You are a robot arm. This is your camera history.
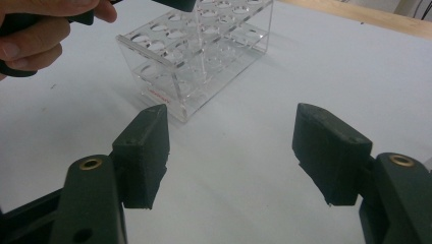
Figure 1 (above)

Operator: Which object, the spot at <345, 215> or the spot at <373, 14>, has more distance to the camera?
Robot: spot at <373, 14>
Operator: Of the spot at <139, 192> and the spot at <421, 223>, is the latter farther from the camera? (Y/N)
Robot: N
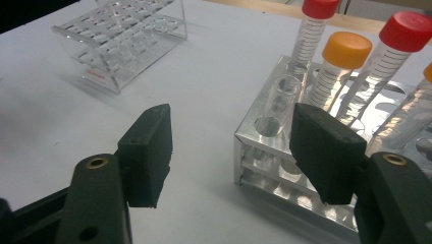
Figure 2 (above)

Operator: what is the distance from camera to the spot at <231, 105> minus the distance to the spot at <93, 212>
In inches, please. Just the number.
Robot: 8.4
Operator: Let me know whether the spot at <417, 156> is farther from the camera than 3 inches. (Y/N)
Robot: Y
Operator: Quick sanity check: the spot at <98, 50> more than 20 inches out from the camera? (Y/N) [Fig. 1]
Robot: N
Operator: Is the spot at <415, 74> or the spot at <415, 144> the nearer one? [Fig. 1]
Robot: spot at <415, 144>
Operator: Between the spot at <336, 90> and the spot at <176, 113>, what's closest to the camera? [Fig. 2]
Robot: spot at <336, 90>
